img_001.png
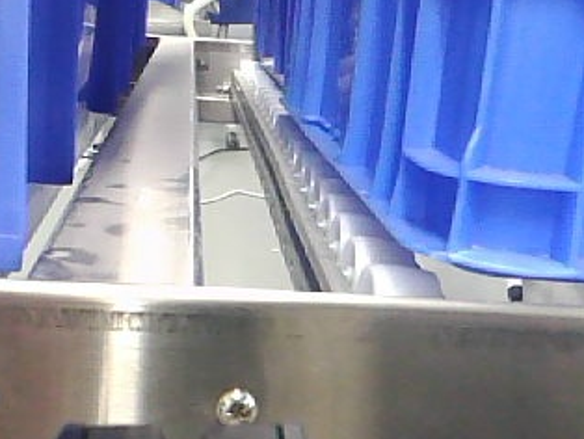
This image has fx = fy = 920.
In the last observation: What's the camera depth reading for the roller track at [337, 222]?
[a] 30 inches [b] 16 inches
[b] 16 inches
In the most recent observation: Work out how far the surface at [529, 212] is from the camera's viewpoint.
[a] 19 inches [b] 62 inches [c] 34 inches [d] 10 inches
[d] 10 inches
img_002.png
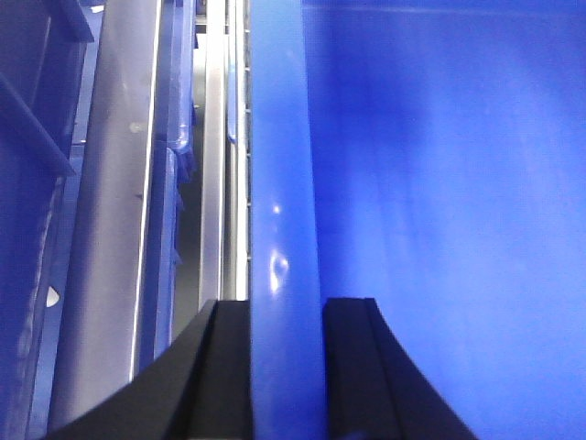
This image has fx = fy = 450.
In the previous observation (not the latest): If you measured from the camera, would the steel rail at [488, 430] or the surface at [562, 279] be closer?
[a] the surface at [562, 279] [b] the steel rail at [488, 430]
[b] the steel rail at [488, 430]
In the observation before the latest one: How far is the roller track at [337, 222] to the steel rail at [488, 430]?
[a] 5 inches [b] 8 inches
[b] 8 inches
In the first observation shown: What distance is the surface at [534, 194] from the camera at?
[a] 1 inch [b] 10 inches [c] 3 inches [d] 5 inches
[b] 10 inches
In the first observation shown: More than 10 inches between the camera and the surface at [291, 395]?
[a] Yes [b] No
[b] No
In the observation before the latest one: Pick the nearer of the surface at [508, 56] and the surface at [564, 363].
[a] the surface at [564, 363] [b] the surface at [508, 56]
[a] the surface at [564, 363]
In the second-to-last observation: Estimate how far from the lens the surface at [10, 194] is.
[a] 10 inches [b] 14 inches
[a] 10 inches
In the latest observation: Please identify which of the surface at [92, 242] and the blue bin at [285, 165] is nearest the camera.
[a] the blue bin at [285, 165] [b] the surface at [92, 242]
[a] the blue bin at [285, 165]
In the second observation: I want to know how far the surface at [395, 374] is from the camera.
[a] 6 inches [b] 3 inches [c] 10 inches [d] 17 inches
[b] 3 inches
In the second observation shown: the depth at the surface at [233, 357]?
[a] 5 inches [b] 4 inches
[b] 4 inches
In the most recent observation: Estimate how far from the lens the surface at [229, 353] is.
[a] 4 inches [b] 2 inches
[a] 4 inches
